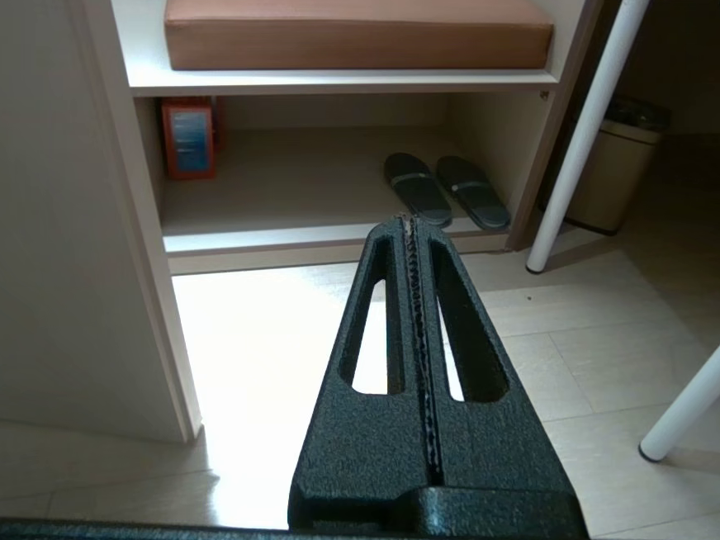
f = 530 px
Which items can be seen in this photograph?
A brown cushion, a pair of dark slippers, a red-orange box, a shelf unit, a waste bin, white legs of a piece of furniture and a black gripper are in view.
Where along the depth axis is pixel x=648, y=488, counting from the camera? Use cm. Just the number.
85.7
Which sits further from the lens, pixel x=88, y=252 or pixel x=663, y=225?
pixel x=663, y=225
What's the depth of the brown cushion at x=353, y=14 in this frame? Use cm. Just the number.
90.2
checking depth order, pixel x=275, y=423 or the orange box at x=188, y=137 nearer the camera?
pixel x=275, y=423
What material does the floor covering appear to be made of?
The floor appears to be made of pale wood or wood-effect planks.
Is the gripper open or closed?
It appears closed.
